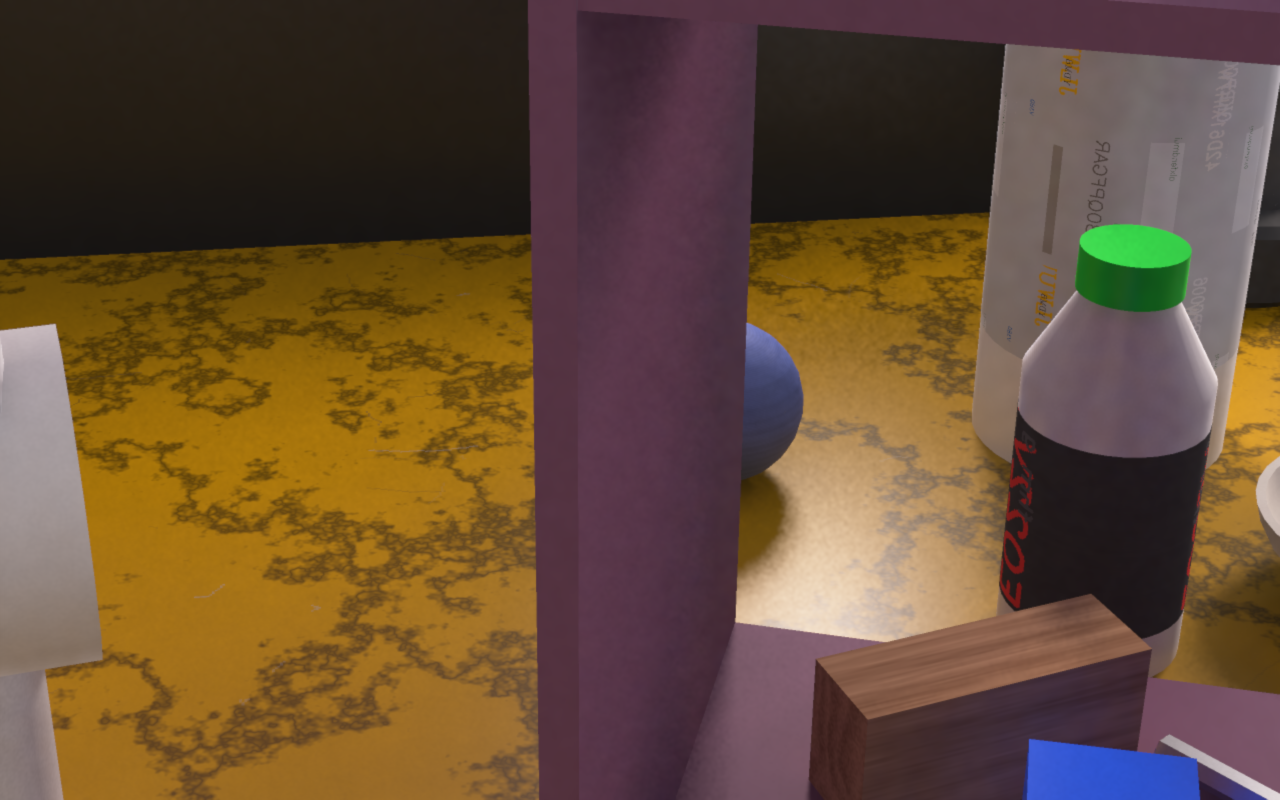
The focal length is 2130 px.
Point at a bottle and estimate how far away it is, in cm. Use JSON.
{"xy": [1112, 442], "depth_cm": 58.1}
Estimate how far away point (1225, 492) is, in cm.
71.7
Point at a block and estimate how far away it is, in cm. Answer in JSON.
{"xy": [974, 703], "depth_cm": 53.4}
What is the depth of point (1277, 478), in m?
0.68
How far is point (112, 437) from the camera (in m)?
0.74
